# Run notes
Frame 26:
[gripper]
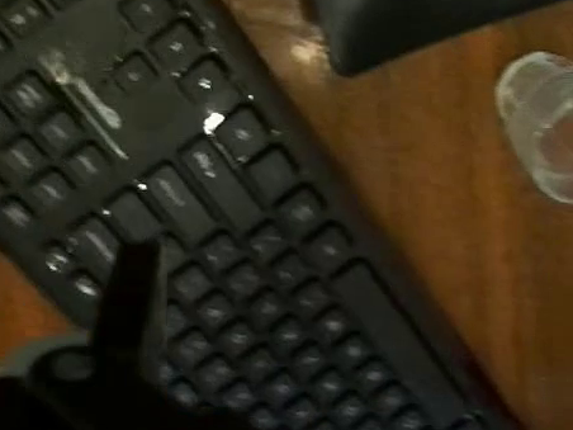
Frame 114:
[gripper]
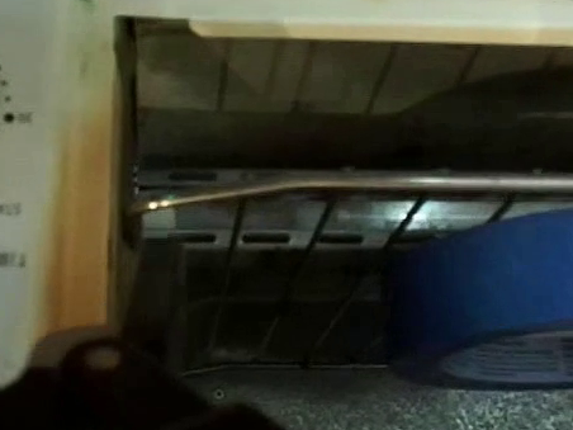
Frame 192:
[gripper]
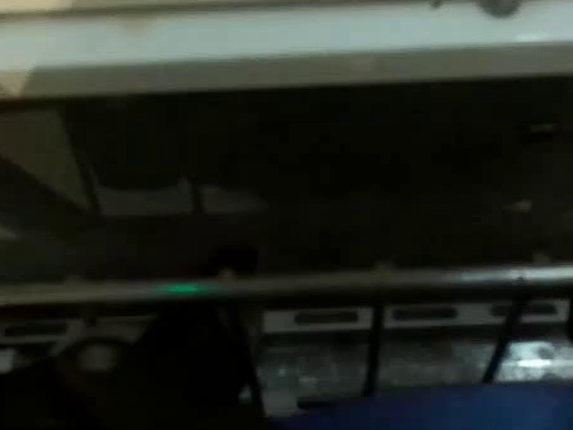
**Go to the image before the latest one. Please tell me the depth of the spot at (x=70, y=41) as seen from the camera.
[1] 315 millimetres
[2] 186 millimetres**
[2] 186 millimetres

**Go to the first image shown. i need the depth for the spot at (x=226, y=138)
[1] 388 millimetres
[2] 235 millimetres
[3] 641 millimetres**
[1] 388 millimetres

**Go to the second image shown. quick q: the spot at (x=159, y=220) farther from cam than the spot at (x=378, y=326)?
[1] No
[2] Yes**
[1] No

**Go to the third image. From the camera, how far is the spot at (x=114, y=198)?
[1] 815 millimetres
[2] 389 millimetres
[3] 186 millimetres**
[3] 186 millimetres

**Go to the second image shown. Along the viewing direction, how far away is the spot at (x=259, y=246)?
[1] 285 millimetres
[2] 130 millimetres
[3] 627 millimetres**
[1] 285 millimetres

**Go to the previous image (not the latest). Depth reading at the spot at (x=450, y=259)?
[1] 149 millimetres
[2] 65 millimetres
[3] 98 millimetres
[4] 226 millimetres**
[4] 226 millimetres

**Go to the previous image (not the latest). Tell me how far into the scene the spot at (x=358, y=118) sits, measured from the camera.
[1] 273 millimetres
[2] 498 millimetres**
[1] 273 millimetres

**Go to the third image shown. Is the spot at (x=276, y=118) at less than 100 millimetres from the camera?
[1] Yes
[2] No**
[2] No

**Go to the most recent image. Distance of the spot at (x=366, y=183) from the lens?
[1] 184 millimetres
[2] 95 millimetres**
[1] 184 millimetres

